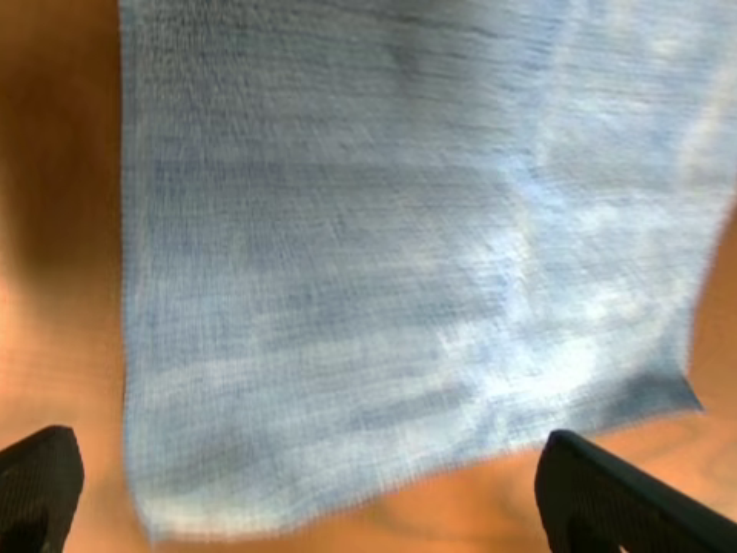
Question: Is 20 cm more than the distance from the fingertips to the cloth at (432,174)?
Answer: Yes

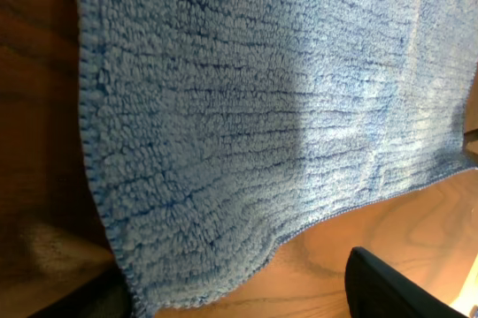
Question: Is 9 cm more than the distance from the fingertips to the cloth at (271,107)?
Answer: Yes

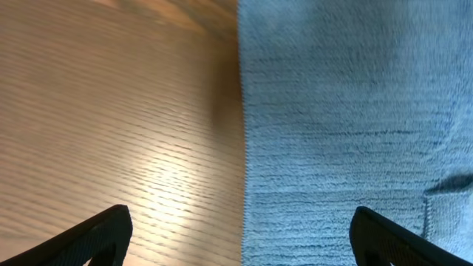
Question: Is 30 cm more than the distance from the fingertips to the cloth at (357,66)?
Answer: Yes

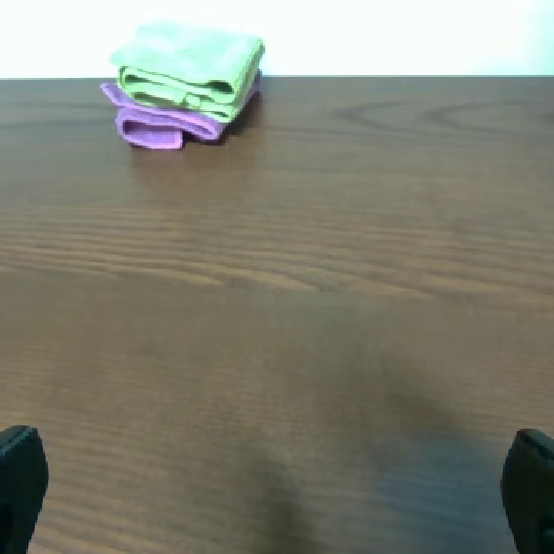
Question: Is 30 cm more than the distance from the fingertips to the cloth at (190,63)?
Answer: No

